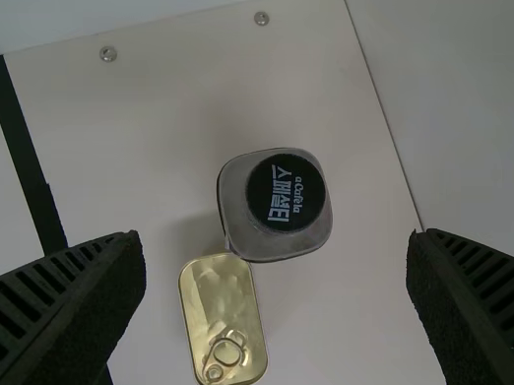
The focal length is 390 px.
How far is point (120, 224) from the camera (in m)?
0.325
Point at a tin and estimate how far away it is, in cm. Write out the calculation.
Pixel: (224, 320)
Opposite edges: (186, 328), (259, 314)
Size in the image = √((259 − 186)² + (328 − 314)²) = 74 px
Real size ≈ 5.4 cm
Depth = focal length × real size / size in the image = 390 × 5.4 / 74 = 28.5 cm
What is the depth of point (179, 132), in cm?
33.9
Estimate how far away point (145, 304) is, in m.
0.323
